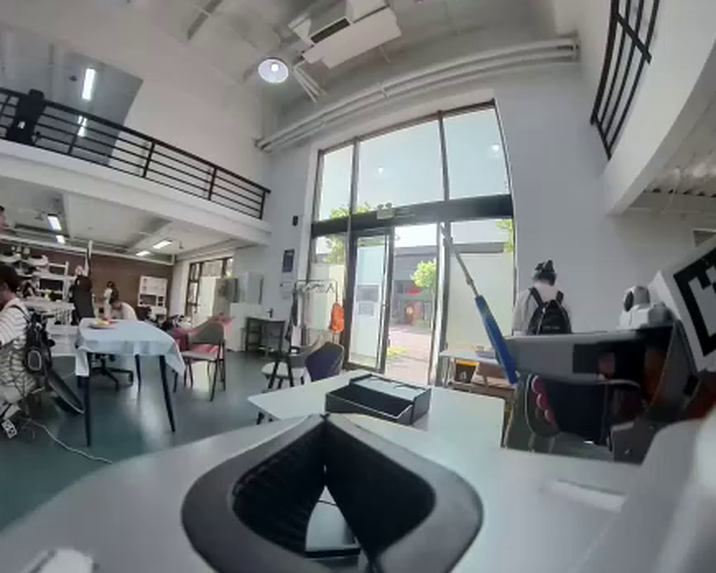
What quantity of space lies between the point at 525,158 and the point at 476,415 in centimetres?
362.7

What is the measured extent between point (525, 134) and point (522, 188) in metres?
0.868

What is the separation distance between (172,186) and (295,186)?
7.848ft

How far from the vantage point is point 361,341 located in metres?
4.092

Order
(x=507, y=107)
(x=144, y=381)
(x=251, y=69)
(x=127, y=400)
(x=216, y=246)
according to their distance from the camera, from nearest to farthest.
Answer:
(x=127, y=400) < (x=144, y=381) < (x=507, y=107) < (x=251, y=69) < (x=216, y=246)

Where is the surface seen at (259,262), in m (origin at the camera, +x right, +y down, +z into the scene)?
(-2.118, -0.531, 5.079)

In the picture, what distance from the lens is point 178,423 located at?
5.100ft

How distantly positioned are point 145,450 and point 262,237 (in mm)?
4346

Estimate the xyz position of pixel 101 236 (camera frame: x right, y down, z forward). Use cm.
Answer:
(-611.6, -131.0, 411.8)

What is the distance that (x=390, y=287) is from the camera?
4001mm

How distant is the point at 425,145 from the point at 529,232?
7.502 ft

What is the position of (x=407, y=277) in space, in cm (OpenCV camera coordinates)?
(77.4, -14.4, 390.4)

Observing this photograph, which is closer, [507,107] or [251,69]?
[507,107]

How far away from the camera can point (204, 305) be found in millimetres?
5556

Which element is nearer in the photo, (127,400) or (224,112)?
(127,400)

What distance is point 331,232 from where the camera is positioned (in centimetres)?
461.7

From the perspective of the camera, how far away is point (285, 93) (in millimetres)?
4698

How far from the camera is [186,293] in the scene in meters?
5.758

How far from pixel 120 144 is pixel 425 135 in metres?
5.105

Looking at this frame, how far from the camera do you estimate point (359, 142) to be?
4.652 m

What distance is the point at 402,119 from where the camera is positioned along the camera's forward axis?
4.146m

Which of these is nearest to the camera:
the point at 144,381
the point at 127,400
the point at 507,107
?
the point at 127,400

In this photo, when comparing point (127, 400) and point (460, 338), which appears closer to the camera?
point (127, 400)
